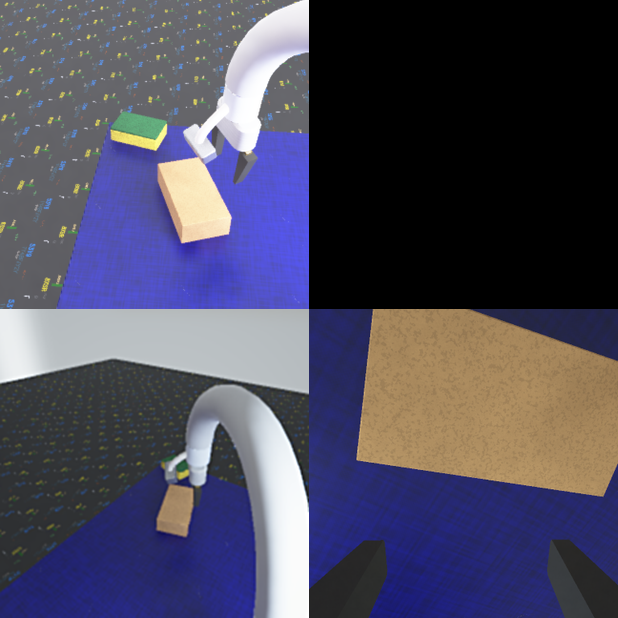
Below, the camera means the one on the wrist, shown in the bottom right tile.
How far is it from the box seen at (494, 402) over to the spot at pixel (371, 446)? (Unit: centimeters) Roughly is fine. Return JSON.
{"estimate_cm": 7}
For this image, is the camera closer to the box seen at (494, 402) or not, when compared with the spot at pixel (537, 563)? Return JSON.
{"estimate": true}
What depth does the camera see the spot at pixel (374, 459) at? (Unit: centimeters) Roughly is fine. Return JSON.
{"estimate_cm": 15}
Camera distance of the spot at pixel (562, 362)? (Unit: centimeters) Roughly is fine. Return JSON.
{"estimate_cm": 15}
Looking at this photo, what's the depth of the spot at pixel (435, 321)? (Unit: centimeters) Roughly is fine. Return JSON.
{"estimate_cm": 13}
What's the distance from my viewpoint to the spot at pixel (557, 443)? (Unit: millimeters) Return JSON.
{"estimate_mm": 167}
